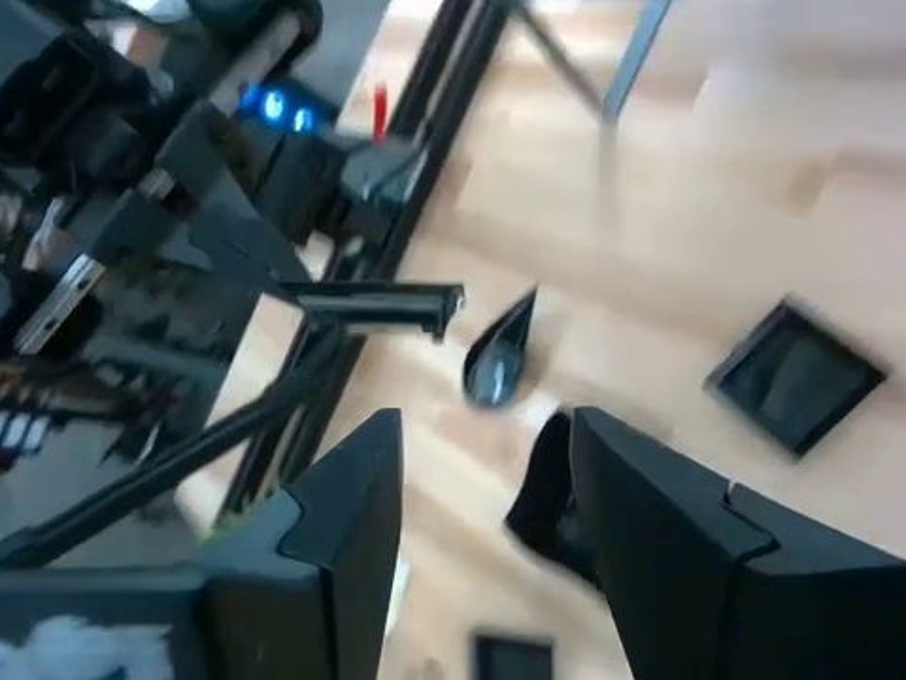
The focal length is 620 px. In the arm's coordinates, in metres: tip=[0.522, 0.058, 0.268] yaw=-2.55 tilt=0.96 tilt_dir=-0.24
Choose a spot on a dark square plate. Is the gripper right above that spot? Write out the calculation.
Dark square plate: at (797, 378)
Spot straight below the gripper: (848, 492)
Error right in the picture ~ -0.014 m
Error up in the picture ~ 0.059 m
Picture right, in the arm's axes = (cos(yaw), sin(yaw)) = (cos(-2.55), sin(-2.55)) = (-0.830, -0.558)
Picture up, in the arm's axes = (-sin(yaw), cos(yaw)) = (0.558, -0.830)
Move = error right * picture right + error up * picture up = -0.014 * (-0.830, -0.558) + 0.059 * (0.558, -0.830) = (0.045, -0.041) m
Goal = tip + move = (0.522, 0.058) + (0.045, -0.041) = (0.567, 0.017) m
Distance to move = sqrt(0.045**2 + (-0.041)**2) = 0.061 m
Lined up (within 0.02 m)? 0.061 >= 0.02, so no
